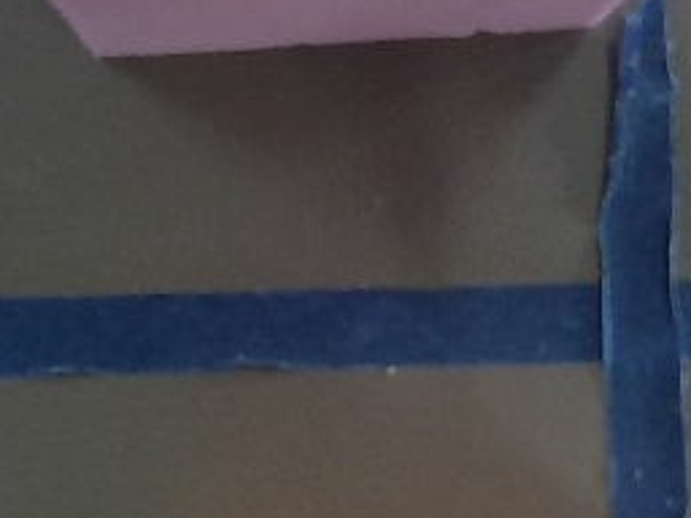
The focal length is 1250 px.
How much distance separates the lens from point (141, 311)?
6.05 inches

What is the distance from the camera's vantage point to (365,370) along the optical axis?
0.507 feet

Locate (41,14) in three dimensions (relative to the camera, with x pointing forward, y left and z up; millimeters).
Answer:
(154, 38, 30)

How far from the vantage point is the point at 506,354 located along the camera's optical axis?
15.6 cm

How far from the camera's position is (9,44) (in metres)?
0.154

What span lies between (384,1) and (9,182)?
5.3 cm

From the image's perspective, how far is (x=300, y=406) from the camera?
0.154 meters

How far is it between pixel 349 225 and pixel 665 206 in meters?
0.040

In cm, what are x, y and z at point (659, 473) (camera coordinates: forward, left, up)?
(15.6, -3.9, -2.6)

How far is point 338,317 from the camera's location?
0.508 ft

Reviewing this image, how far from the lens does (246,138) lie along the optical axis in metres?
0.155

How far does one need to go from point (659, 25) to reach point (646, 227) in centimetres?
2.6

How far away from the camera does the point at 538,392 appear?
156 mm

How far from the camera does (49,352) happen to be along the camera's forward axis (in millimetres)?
153

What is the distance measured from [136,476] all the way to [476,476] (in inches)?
1.64

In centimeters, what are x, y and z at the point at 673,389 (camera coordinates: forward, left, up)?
(15.6, -4.1, -1.6)

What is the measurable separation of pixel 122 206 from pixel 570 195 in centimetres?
5.6

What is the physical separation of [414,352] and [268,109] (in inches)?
1.38
